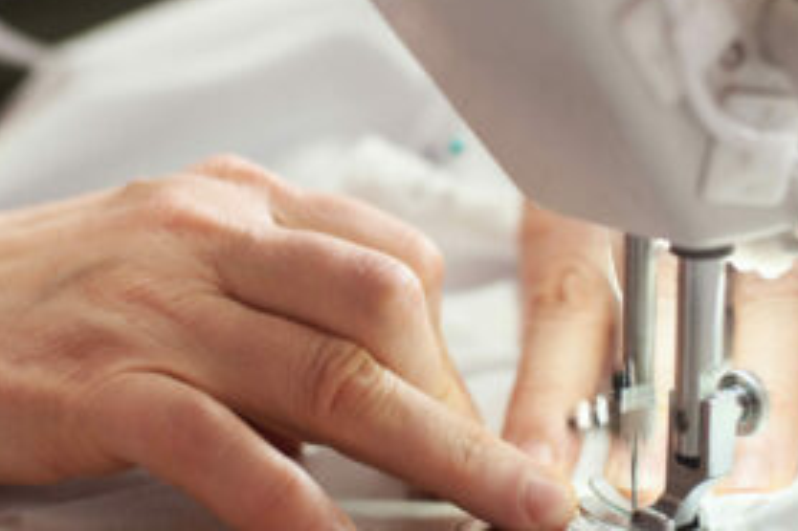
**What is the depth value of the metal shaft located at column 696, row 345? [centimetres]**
55.7 cm

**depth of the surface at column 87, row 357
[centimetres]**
60.6 cm

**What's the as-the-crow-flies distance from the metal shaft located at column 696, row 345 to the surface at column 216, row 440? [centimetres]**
10.5 cm

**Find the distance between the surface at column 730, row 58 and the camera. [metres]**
0.521 m

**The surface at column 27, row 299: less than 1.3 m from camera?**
yes

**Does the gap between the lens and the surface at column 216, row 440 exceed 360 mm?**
yes

